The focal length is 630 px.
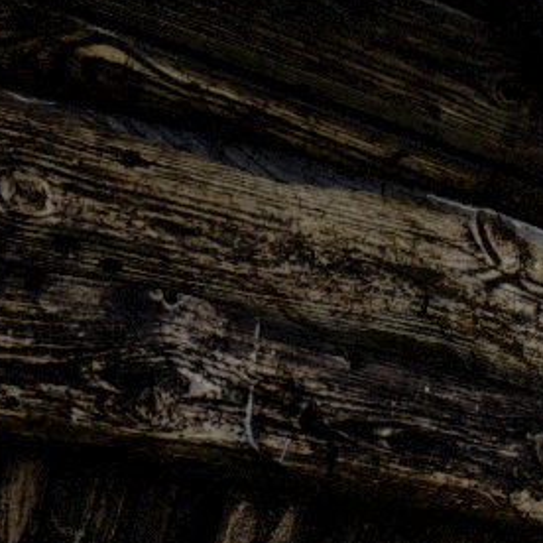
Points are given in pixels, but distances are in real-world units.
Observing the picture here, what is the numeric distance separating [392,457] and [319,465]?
20 cm

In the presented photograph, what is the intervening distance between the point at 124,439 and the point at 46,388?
233 mm

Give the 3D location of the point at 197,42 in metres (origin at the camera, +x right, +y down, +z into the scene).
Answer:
(-0.18, -0.52, 1.52)

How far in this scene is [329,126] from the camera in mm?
1653

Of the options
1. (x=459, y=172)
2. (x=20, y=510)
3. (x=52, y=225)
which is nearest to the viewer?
(x=52, y=225)

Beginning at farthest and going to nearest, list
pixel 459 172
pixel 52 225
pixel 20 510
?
pixel 459 172 > pixel 20 510 > pixel 52 225

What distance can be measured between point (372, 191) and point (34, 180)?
816 millimetres

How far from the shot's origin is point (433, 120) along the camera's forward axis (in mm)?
1702

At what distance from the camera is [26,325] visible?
1.39m

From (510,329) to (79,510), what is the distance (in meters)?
1.28

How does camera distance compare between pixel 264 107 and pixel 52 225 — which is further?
pixel 264 107

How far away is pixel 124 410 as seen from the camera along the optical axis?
1440mm

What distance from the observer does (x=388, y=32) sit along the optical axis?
160cm

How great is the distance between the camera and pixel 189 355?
1.49m

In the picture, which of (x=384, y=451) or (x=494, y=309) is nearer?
(x=384, y=451)

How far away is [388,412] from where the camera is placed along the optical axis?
5.45 feet

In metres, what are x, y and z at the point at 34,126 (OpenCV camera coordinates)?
(-0.54, -0.32, 1.41)

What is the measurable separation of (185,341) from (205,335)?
0.05m

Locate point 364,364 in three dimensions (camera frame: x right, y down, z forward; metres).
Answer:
(0.24, 0.25, 1.67)

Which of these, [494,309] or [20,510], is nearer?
[20,510]

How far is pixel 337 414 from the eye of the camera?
1604 millimetres

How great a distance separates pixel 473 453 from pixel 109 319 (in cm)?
105

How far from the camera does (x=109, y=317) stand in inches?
57.4
